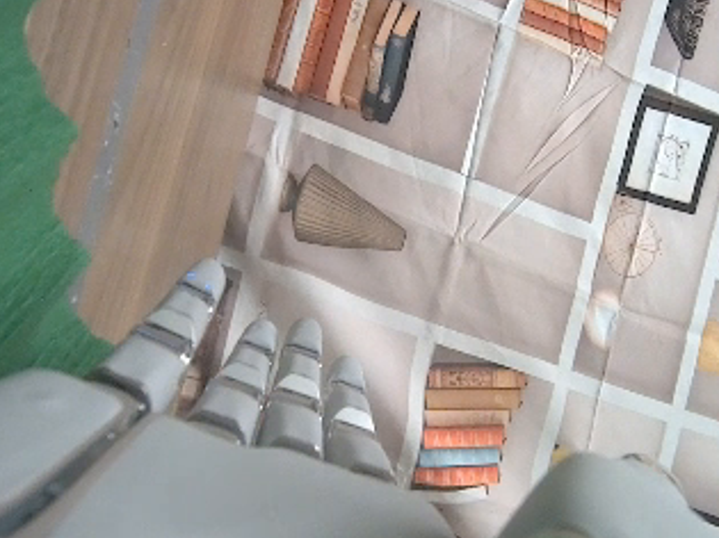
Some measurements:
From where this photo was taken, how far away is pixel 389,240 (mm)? About 537 millimetres.
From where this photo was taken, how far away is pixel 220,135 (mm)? About 422 millimetres.
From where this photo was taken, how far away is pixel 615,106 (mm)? About 573 millimetres.
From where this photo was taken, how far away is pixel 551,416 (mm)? About 534 millimetres.
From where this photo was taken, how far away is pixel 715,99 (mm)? About 585 millimetres.
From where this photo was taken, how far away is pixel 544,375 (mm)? About 538 millimetres.
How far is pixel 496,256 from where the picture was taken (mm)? About 545 millimetres.
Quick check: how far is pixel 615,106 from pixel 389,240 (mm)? About 284 millimetres.
